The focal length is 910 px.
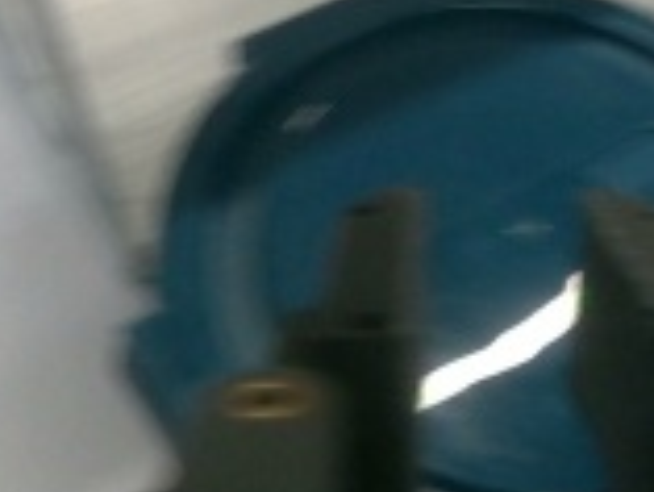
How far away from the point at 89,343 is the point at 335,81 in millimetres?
97

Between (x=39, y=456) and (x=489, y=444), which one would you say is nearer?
(x=489, y=444)

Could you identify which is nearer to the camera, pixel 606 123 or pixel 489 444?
pixel 489 444

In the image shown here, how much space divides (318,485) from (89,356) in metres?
0.183

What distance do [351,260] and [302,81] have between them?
0.108m

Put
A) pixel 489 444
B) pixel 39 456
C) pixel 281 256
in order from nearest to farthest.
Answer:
pixel 489 444
pixel 281 256
pixel 39 456

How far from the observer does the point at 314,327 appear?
0.088m

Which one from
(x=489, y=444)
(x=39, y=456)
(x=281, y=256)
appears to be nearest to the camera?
(x=489, y=444)

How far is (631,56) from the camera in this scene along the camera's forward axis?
20.2cm

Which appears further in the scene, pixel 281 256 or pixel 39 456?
pixel 39 456

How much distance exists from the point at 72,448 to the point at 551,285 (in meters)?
0.126

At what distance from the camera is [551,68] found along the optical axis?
0.201m

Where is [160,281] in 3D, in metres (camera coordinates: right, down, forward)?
(-0.031, 0.007, 0.176)

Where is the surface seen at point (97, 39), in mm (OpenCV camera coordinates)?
(-66, -60, 277)

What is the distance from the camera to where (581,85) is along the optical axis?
19.9 centimetres

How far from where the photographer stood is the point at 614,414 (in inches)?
3.75

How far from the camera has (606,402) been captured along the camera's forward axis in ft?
0.323

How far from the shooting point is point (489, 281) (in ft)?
0.571

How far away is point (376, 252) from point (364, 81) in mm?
106

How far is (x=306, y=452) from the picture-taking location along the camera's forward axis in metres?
0.072

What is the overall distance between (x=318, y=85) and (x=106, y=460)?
10.4cm

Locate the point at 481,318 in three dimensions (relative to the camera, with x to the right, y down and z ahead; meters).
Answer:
(0.030, 0.014, 0.170)

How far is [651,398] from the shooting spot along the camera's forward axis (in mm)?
84
